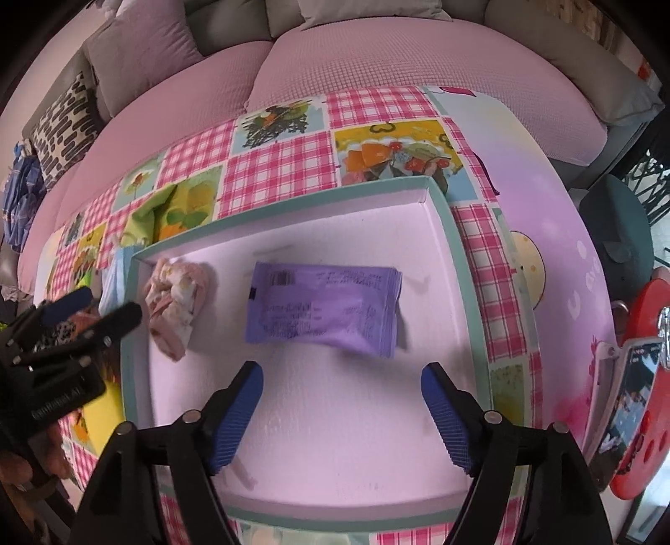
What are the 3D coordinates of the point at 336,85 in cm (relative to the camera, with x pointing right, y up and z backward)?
(-0.5, 31.5, -29.1)

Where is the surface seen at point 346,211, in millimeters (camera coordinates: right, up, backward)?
(5, 66, -194)

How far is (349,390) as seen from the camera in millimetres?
163

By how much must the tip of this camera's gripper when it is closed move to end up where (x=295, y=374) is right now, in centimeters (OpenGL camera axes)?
(-3.2, -1.8, -4.3)

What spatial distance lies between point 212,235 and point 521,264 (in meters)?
0.255

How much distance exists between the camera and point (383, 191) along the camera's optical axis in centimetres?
17.5

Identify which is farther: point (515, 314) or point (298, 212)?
point (298, 212)

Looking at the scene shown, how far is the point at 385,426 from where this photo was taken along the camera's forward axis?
15.3 centimetres

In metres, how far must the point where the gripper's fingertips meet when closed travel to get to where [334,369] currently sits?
0.042

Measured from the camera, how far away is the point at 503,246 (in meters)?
0.169

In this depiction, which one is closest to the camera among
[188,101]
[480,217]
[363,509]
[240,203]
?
[363,509]

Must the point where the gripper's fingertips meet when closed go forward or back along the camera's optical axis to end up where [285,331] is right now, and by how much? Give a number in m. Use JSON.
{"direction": "forward", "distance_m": 0.040}

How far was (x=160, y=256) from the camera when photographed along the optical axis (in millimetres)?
214

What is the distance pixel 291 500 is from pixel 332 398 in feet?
0.309

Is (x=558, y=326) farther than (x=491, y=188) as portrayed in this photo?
No

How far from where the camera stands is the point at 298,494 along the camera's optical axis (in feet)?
0.489

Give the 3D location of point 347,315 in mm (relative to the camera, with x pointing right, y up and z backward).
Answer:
(5, -12, -158)

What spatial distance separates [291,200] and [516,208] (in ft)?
0.619

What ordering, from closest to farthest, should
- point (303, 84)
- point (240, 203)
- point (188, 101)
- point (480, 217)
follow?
point (480, 217) → point (240, 203) → point (303, 84) → point (188, 101)

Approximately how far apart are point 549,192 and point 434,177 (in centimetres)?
13.3

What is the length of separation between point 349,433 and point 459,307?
0.112 m

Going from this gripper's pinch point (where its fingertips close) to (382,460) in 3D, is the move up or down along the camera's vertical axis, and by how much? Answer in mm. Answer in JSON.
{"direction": "down", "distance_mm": 74}

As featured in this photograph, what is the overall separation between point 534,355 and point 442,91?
32.8 centimetres

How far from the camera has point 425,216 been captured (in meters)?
0.185

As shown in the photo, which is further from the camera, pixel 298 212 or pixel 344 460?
pixel 298 212

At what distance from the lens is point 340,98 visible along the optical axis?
0.821 ft

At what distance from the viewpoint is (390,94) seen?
9.50 inches
